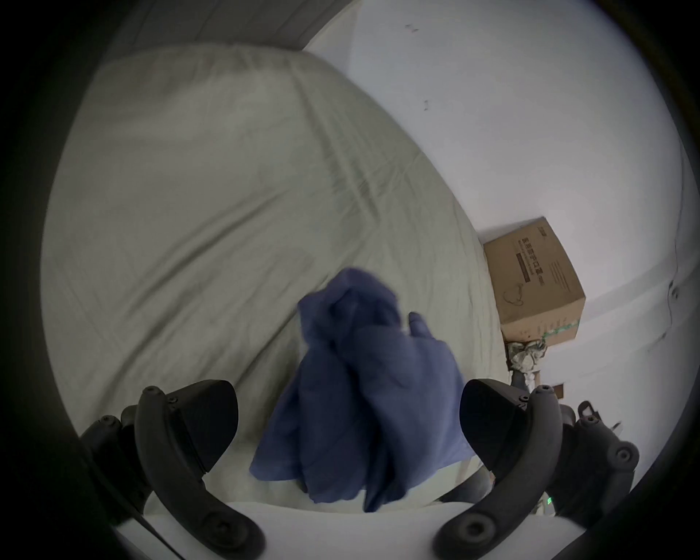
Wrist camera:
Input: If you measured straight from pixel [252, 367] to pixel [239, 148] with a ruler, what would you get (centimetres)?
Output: Roughly 16.6 centimetres in a straight line.
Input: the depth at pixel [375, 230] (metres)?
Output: Looks like 0.228 metres.
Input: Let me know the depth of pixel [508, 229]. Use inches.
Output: Close to 41.2 inches.
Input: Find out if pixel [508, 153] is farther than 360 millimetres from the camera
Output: yep
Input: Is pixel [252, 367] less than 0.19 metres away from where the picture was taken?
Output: yep
